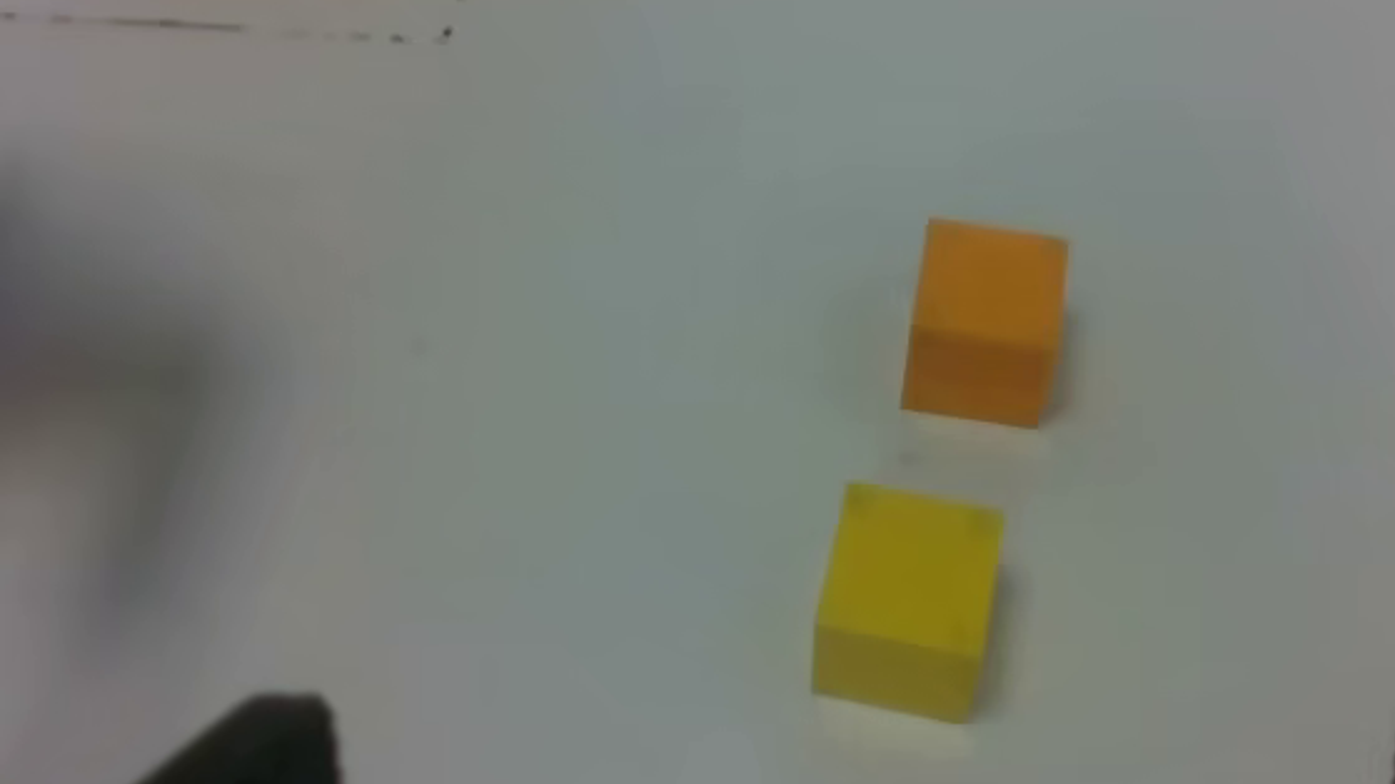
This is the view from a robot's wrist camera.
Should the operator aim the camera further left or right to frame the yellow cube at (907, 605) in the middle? right
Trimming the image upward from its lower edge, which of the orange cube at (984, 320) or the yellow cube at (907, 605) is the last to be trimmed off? the orange cube
